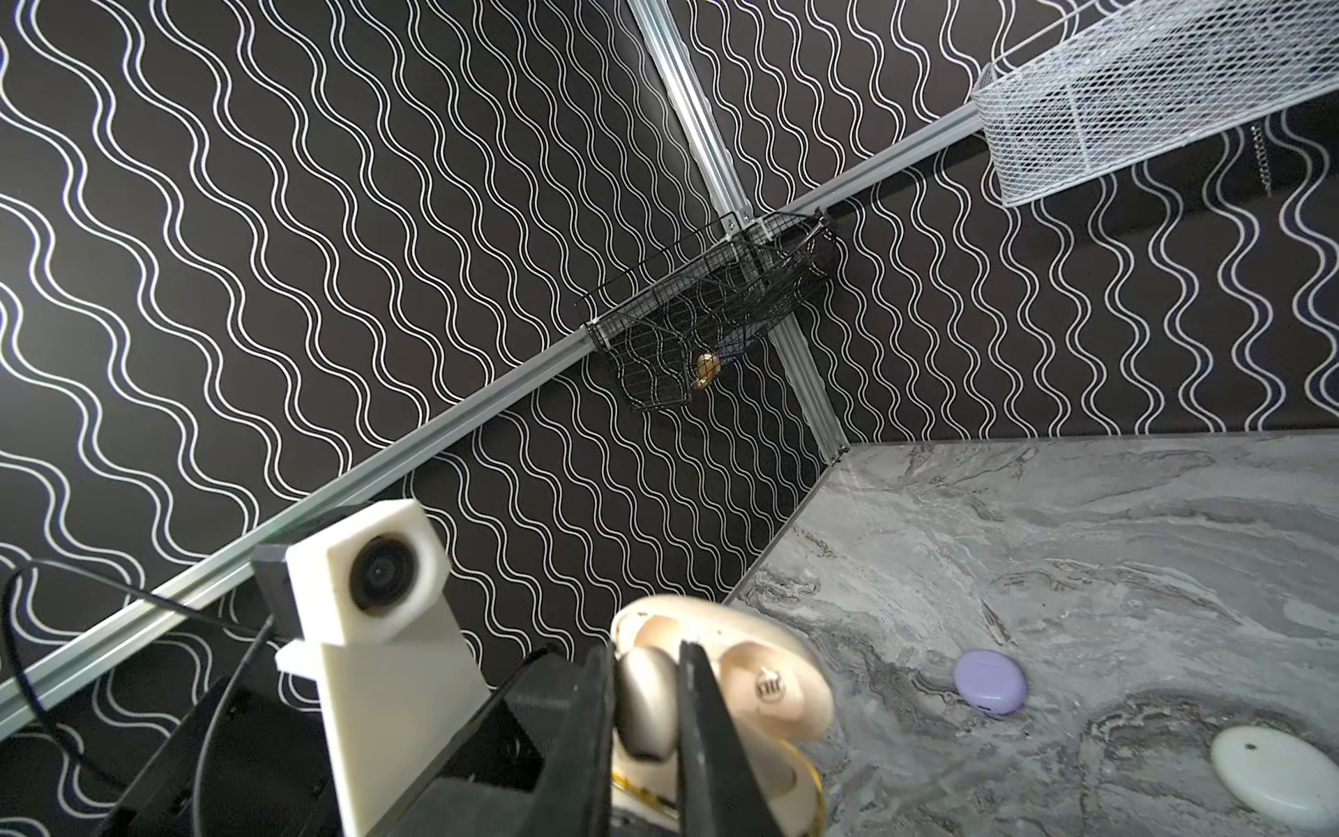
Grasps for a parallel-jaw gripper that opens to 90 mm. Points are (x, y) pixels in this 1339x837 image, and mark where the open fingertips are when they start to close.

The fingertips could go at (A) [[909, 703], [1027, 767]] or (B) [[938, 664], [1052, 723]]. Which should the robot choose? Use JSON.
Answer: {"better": "B", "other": "misses"}

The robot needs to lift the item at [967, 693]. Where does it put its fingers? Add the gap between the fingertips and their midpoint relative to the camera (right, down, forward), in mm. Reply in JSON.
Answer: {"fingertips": [[945, 692], [1042, 683]], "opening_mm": 70, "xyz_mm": [288, 218, 387]}

